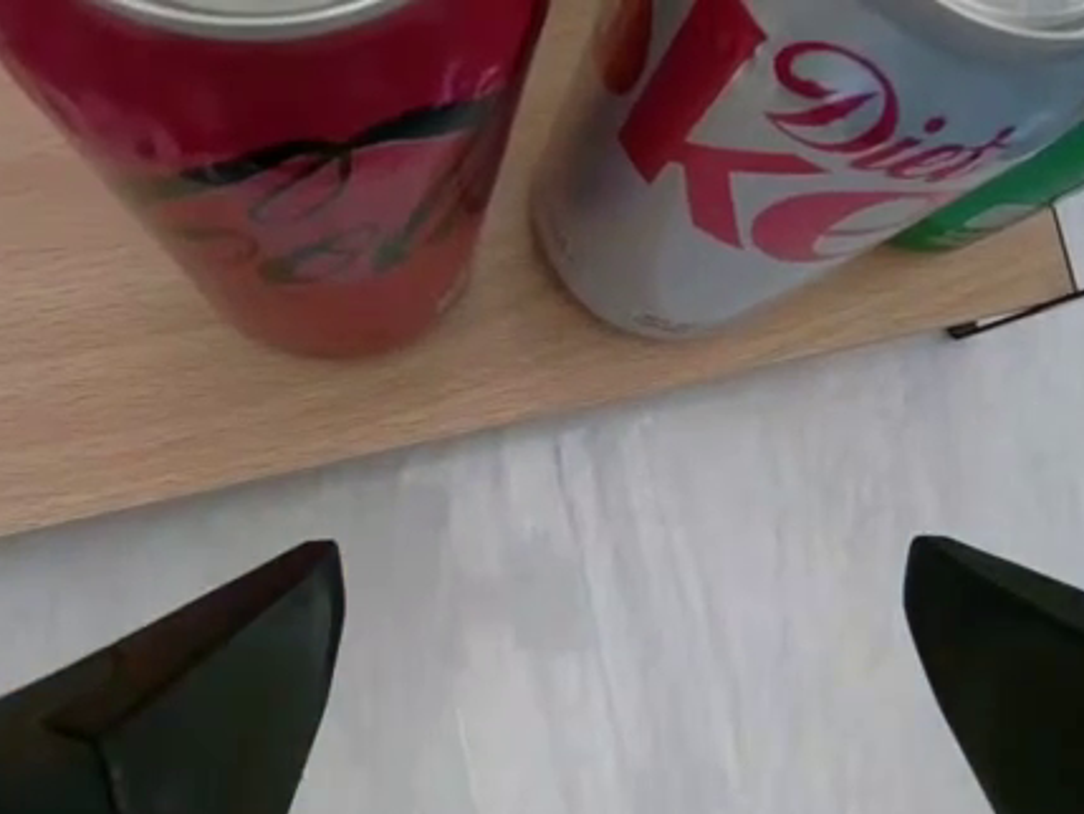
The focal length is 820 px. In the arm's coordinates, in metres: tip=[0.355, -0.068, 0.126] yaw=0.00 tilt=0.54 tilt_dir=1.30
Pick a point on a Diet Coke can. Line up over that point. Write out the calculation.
Diet Coke can: at (804, 127)
Going straight down, the gripper lands at: (518, 589)
Gap right in the image ≈ 0.018 m
Gap up in the image ≈ 0.058 m
Image right, in the arm's axes = (cos(yaw), sin(yaw)) = (cos(0.00), sin(0.00)) = (1.000, 0.000)
Image up, in the arm's axes = (-sin(yaw), cos(yaw)) = (0.000, 1.000)
Move = gap right × image right + gap up × image up = 0.018 × (1.000, 0.000) + 0.058 × (0.000, 1.000) = (0.018, 0.058) m
Target = tip + move = (0.355, -0.068) + (0.018, 0.058) = (0.373, -0.010) m
Length of the move = √(0.018² + 0.058²) = 0.061 m
Lined up to begin with (within 0.02 m)? 0.061 ≥ 0.02, so no
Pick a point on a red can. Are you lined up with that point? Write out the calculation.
Red can: at (286, 152)
Going straight down, the gripper lands at: (518, 589)
Gap right in the image ≈ -0.042 m
Gap up in the image ≈ 0.046 m
Image right, in the arm's axes = (cos(yaw), sin(yaw)) = (cos(0.00), sin(0.00)) = (1.000, 0.000)
Image up, in the arm's axes = (-sin(yaw), cos(yaw)) = (0.000, 1.000)
Move = gap right × image right + gap up × image up = -0.042 × (1.000, 0.000) + 0.046 × (0.000, 1.000) = (-0.042, 0.046) m
Target = tip + move = (0.355, -0.068) + (-0.042, 0.046) = (0.313, -0.022) m
Length of the move = √((-0.042)² + 0.046²) = 0.062 m
Lined up (within 0.02 m)? 0.062 ≥ 0.02, so no
